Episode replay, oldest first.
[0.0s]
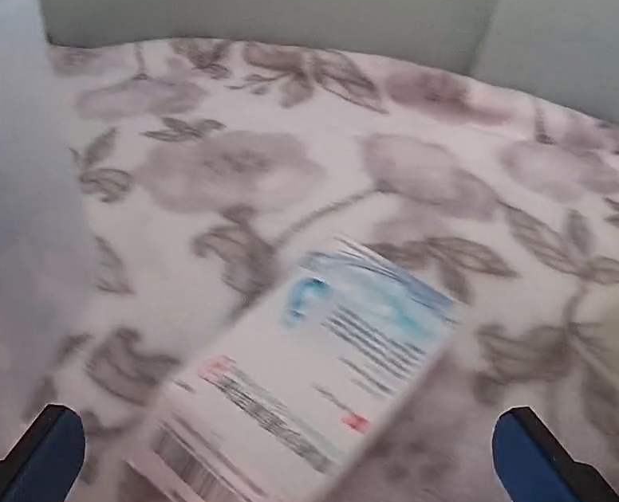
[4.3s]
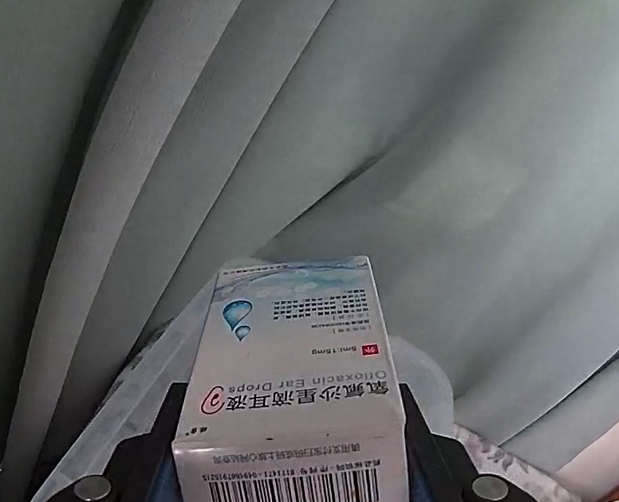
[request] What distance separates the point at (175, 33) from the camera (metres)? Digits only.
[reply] 0.242
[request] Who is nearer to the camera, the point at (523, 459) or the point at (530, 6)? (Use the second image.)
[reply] point at (530, 6)
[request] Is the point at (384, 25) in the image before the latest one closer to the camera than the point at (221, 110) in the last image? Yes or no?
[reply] Yes.
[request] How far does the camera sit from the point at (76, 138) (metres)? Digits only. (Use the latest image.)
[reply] 0.297
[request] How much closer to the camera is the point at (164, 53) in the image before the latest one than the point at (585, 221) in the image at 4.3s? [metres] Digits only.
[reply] 0.165
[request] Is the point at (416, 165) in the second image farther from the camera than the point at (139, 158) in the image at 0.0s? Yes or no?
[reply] Yes.
